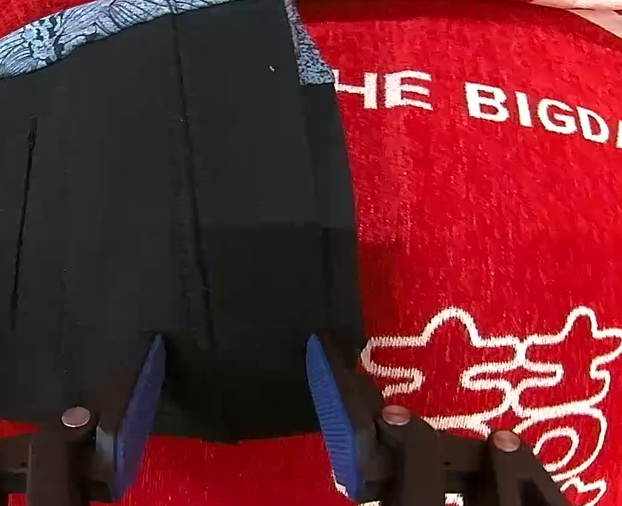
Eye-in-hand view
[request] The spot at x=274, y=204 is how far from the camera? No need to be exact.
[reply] About 0.14 m
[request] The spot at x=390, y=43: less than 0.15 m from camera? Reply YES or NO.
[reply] NO
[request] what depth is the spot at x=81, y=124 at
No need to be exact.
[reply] About 0.15 m
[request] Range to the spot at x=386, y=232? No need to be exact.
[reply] About 0.20 m
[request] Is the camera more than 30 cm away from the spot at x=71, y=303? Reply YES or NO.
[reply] NO
